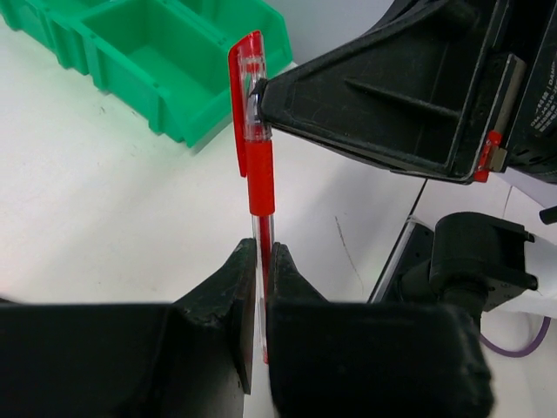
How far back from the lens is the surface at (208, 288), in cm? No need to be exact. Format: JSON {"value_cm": 9}
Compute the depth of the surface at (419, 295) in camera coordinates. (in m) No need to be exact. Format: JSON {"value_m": 0.36}
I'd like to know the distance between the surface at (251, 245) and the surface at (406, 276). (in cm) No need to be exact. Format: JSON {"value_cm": 31}
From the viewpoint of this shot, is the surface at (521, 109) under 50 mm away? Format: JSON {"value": false}
